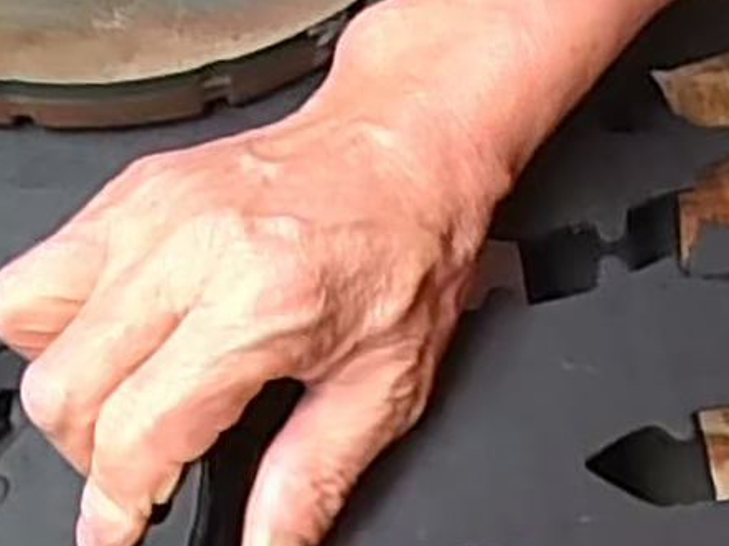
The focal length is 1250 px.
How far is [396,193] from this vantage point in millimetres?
310

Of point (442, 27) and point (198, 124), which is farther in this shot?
point (198, 124)

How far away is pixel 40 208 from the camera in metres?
0.364

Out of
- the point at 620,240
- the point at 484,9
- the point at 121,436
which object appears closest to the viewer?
the point at 121,436

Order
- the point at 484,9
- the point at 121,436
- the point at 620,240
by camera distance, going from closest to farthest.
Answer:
the point at 121,436 → the point at 484,9 → the point at 620,240

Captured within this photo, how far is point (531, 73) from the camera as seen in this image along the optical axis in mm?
328

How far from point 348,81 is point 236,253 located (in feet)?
0.237

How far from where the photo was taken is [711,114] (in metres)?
0.447

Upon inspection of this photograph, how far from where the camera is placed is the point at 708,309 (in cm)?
36.2

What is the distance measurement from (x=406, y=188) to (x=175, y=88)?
3.58 inches

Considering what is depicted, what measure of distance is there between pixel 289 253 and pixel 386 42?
80mm

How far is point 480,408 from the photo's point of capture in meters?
0.332

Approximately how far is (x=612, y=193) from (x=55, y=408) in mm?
181

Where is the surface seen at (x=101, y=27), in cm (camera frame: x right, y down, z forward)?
(-7.9, -7.4, 36.9)

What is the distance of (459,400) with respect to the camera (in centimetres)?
33.2

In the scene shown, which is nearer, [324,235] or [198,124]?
[324,235]

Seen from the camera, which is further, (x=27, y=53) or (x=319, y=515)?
(x=27, y=53)

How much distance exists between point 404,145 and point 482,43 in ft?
0.118

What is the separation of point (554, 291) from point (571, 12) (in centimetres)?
7.7

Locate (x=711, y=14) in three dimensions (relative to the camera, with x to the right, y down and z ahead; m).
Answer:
(0.113, -0.085, 0.420)

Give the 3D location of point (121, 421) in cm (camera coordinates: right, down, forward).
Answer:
(-5.4, 3.3, 27.5)

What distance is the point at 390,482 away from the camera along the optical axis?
1.034 feet

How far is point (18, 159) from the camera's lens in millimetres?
372
